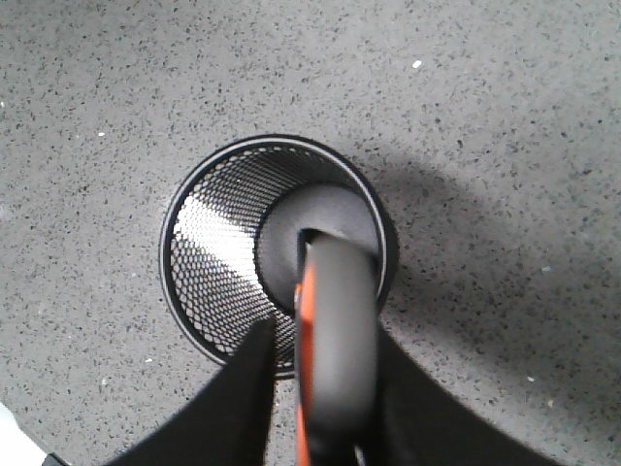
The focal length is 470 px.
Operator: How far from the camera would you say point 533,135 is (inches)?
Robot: 9.8 in or so.
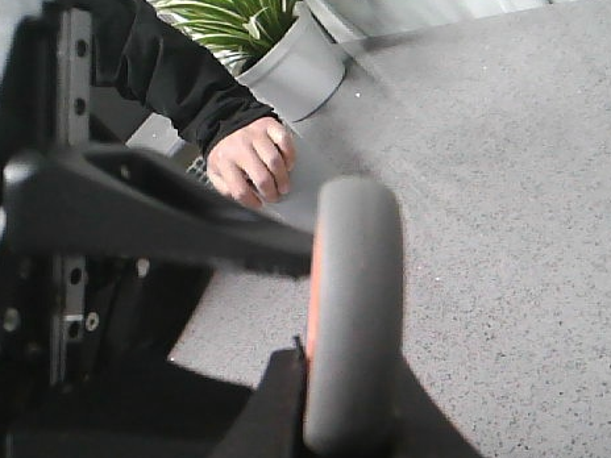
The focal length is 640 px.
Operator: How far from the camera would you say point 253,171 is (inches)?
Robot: 27.3 in or so.
